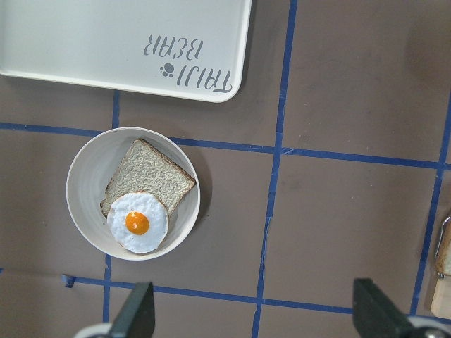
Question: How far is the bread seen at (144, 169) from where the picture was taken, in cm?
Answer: It's about 47.9 centimeters away.

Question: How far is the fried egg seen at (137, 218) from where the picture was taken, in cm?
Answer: It's about 47.6 centimeters away.

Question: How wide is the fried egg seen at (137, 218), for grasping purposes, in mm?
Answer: That'd be about 92 millimeters.

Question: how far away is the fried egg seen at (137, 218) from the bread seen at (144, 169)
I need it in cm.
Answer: Around 7.2 centimeters.

